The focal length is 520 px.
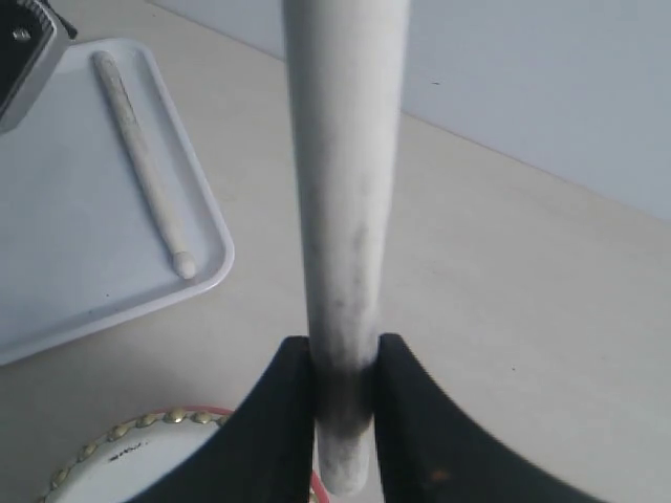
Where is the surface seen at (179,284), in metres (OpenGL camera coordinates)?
(-0.110, -0.039, -0.371)

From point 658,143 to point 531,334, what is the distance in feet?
0.568

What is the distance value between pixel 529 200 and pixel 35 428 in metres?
0.402

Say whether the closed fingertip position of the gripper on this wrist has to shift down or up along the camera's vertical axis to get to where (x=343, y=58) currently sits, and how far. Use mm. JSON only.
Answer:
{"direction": "up", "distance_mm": 53}

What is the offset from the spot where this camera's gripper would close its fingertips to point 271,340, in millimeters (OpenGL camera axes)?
(-45, -43, -241)

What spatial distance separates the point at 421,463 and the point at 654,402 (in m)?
0.383

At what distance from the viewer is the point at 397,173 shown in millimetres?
449

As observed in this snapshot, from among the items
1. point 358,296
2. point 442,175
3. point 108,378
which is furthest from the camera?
point 442,175

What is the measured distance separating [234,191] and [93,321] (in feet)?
0.461

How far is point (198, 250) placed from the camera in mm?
386

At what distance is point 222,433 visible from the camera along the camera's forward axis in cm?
7.9

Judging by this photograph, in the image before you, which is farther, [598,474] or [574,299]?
[574,299]

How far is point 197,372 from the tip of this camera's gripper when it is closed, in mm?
249

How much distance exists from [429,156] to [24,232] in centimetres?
32.6

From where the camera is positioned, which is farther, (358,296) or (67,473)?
(67,473)

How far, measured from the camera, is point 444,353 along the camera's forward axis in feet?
1.219

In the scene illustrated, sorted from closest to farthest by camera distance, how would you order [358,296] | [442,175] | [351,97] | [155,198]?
1. [351,97]
2. [358,296]
3. [155,198]
4. [442,175]

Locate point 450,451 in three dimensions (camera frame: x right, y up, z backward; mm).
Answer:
(16, -31, -72)

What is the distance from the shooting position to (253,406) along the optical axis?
0.087 metres

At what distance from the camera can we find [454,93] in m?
0.439

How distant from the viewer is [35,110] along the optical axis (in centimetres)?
42.5

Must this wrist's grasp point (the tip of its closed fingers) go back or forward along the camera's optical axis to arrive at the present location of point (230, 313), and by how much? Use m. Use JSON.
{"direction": "forward", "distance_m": 0.246}

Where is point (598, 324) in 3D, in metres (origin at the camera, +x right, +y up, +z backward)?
(0.201, -0.072, -0.397)

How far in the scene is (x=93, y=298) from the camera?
357 mm

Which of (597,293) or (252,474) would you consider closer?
(252,474)

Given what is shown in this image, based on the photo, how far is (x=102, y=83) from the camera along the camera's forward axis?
44.5 cm

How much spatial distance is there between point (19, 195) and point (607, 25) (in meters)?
0.425
